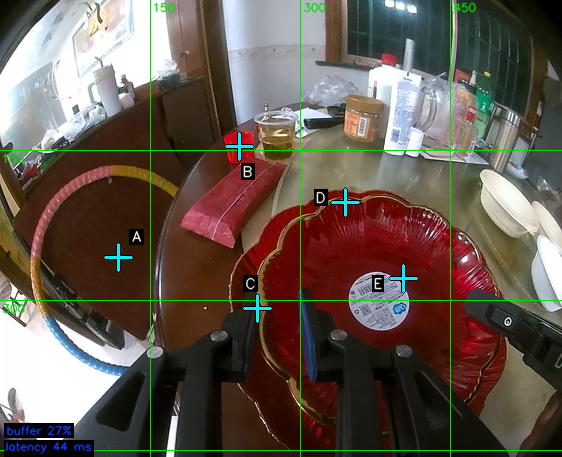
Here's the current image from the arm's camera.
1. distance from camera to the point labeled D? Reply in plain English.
As far as I can tell, the point labeled D is 0.155 m from the camera.
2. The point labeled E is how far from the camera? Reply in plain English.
Looking through the camera, the point labeled E is about 0.137 m away.
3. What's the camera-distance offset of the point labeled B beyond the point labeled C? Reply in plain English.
Relative to the camera, the point labeled B is deeper than the point labeled C by 0.244 m.
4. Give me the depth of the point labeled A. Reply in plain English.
The z-distance from the camera to the point labeled A is 0.713 m.
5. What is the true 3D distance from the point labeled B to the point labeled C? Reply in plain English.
The vector from the point labeled B to the point labeled C has a length of 0.316 m.
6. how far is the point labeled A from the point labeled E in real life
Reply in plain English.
The straight-line distance between the point labeled E and the point labeled A is 0.951 m.
